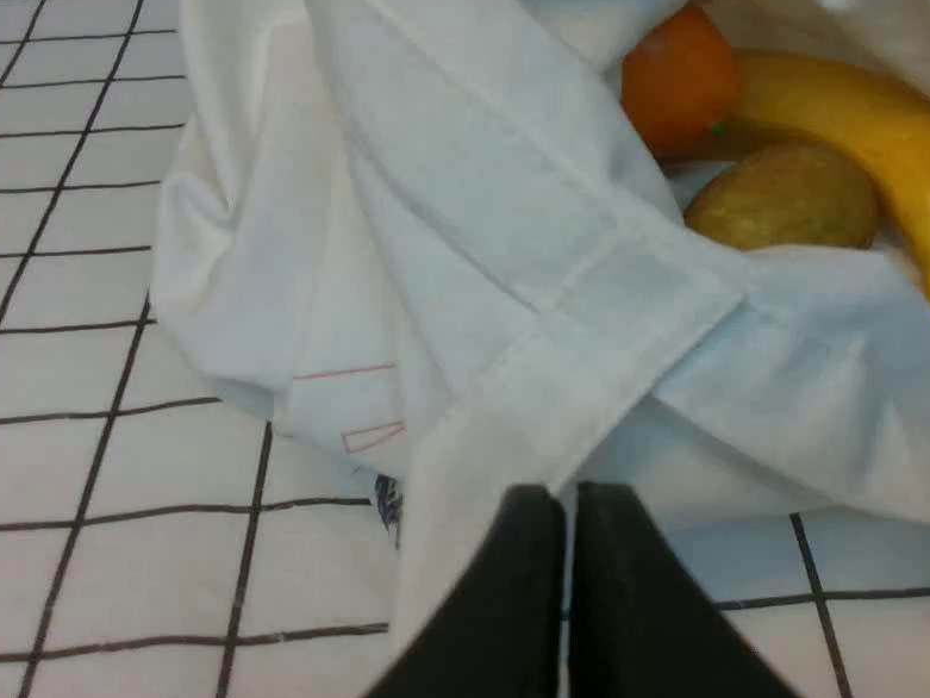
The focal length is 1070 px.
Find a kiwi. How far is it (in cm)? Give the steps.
Position in the image: (792, 198)
Edges: (695, 197), (876, 193)
Size in the image = sqrt((876 - 695)^2 + (197 - 193)^2) = 181 px
Actual size ≈ 5.4 cm
Depth = focal length * actual size / size in the image = 1070 * 5.4 / 181 = 31.9 cm
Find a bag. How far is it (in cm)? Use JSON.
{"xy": [442, 291], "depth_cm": 20.6}
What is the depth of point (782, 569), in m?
0.272
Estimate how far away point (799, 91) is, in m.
0.333
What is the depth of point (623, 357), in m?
0.200
